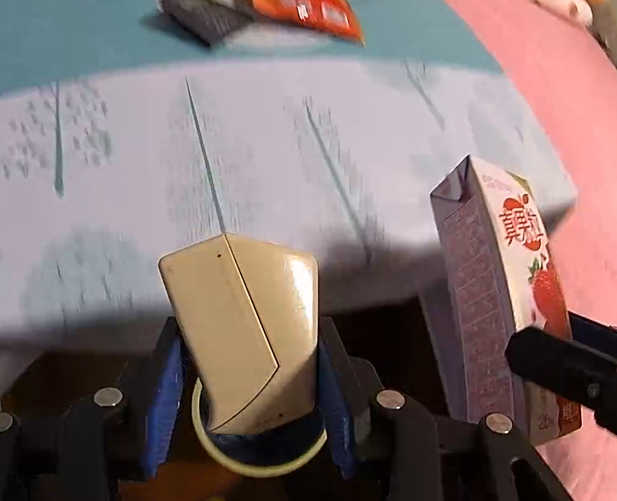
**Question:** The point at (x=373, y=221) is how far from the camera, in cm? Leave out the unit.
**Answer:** 24.9

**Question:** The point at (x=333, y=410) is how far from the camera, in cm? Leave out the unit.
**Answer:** 9.0

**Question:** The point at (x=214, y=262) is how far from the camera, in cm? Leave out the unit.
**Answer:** 10.3

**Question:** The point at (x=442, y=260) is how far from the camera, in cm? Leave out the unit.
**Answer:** 30.7

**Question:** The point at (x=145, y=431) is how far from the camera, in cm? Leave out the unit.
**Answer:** 6.7

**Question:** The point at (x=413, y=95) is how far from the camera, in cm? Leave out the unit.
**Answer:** 31.5

